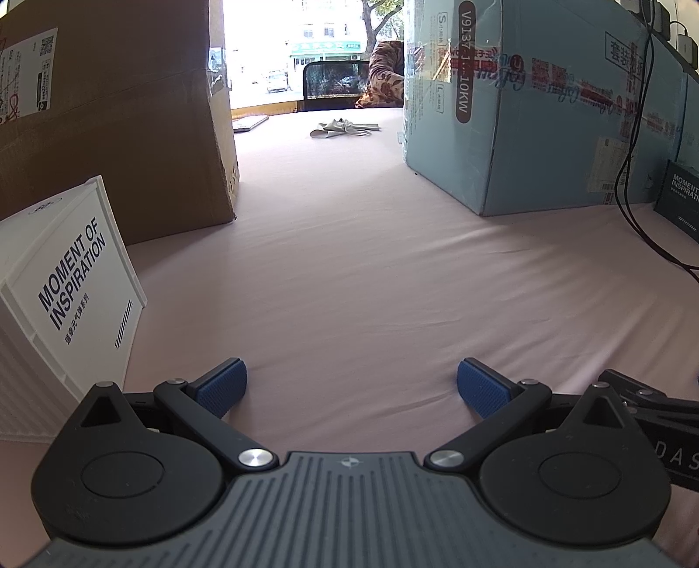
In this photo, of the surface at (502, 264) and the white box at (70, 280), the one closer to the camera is the white box at (70, 280).
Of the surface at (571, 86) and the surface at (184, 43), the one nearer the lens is the surface at (184, 43).
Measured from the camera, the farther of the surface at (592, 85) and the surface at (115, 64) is the surface at (592, 85).
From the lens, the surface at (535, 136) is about 248 mm away.
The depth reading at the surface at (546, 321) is 179 mm.
